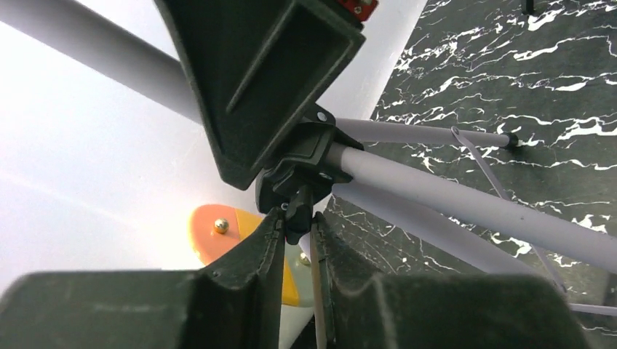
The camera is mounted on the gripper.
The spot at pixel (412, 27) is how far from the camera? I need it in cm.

~68.1 cm

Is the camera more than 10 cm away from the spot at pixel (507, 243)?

yes

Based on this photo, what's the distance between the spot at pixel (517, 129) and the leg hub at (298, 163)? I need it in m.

~0.353 m

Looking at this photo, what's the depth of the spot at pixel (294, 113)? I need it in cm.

~11.6 cm

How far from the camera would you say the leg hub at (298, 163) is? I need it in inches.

~4.9 in

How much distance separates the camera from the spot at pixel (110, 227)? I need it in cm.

~55.5 cm

